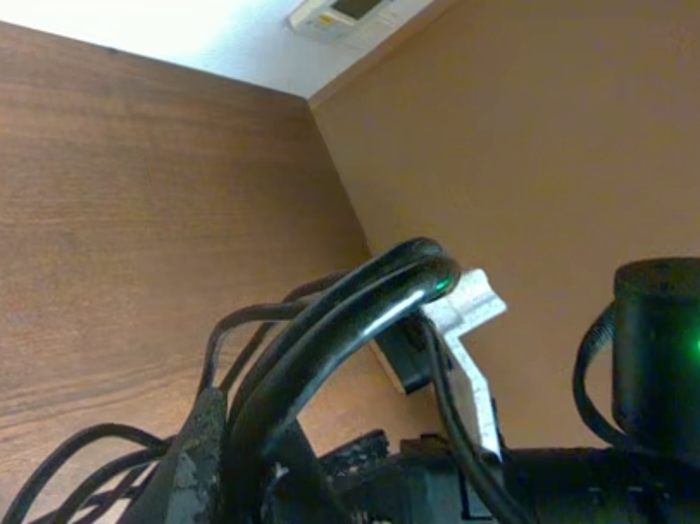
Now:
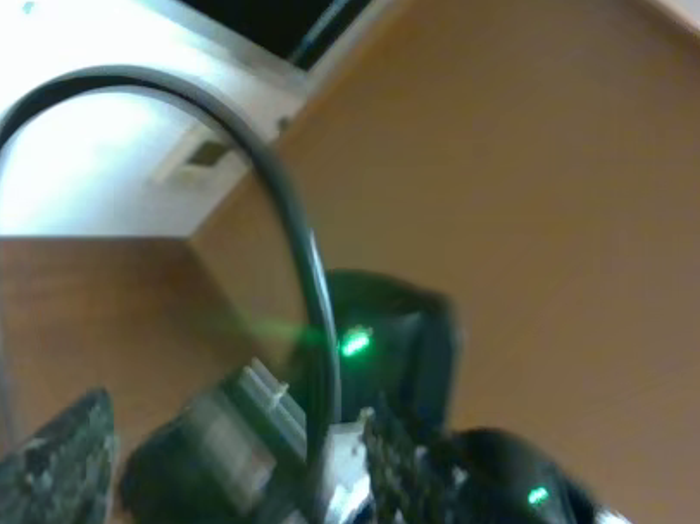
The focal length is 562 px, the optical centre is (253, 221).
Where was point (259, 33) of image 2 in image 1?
out of view
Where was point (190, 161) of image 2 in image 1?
[333, 5]
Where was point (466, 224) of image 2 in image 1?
[647, 143]
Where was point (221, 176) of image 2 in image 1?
[361, 33]
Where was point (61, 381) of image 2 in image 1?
[158, 212]
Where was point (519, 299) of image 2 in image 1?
[689, 243]
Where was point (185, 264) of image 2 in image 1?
[299, 126]
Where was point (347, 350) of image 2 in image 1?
moved
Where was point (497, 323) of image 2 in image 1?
hidden
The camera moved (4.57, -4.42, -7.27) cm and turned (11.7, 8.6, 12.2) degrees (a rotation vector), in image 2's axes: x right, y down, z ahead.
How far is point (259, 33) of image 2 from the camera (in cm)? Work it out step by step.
Match in image 1: out of view, so can't triangulate
Depth ≈ 89.9 cm
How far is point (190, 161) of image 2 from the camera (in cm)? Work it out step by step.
Match in image 1: (333, 5)
Lens distortion: small
Corrected for the turn = (333, 5) rotated by (-11.7, -8.6, -12.2) degrees = (214, 126)
Shift in y = 126 − 161 = -35 px
Pixels from centre = 126 − 221 = -95 px
Depth = (focal length × move down − pixels from centre × move ahead) / shift = (562 × (-4.42) − (-95) × (-7.27)) / (-35) = (-2484.04 − 690.65) / (-35) = -3174.69 / (-35) = 90.7 cm
